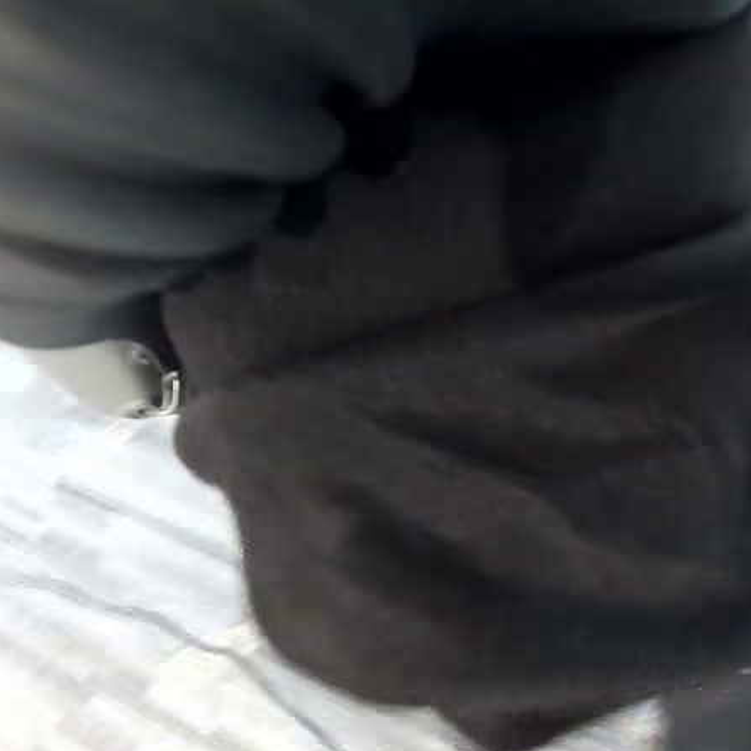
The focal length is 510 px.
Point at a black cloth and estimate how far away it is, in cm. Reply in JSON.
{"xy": [492, 417], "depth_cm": 7.3}
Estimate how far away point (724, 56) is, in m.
0.060
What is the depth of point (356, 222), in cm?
6.8
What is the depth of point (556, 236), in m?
0.068
